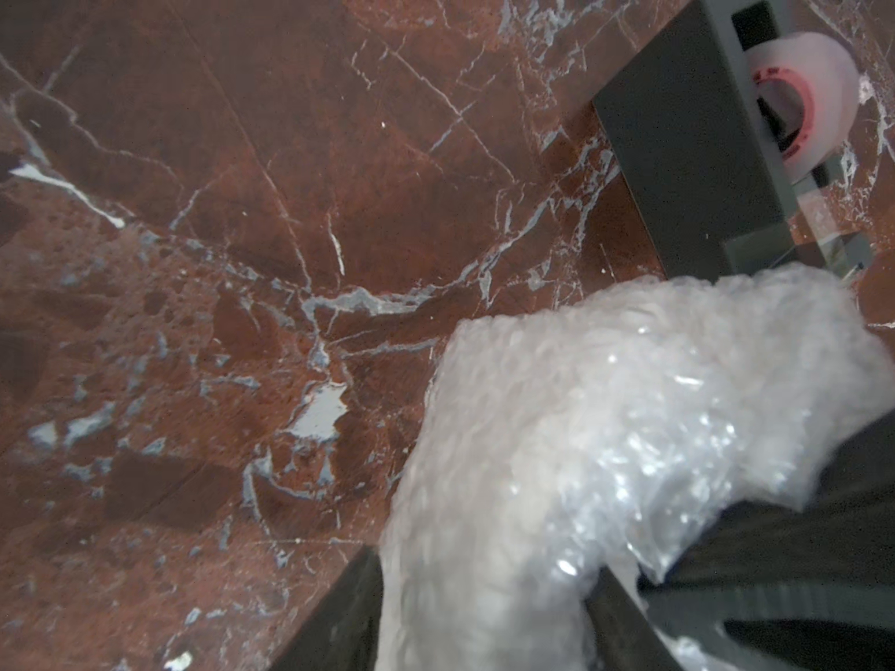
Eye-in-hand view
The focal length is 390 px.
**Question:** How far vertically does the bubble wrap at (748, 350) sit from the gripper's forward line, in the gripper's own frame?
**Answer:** A correction of 4.9 cm up.

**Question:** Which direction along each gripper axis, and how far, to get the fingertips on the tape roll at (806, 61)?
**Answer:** Estimate: 11.1 cm to the right, 10.9 cm up and 9.4 cm forward.

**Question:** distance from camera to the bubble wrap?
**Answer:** It's about 8.4 cm away.

